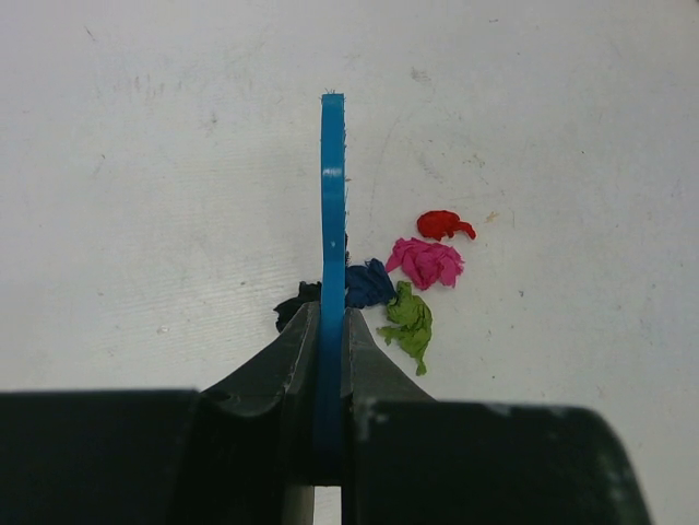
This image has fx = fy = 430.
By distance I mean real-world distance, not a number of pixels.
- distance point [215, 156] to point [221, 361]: 17.2 centimetres
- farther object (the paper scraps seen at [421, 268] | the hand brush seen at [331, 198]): the paper scraps
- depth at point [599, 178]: 40.8 centimetres
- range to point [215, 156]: 36.7 centimetres
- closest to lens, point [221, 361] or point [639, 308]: point [221, 361]
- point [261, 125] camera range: 37.7 centimetres
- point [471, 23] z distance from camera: 42.2 centimetres
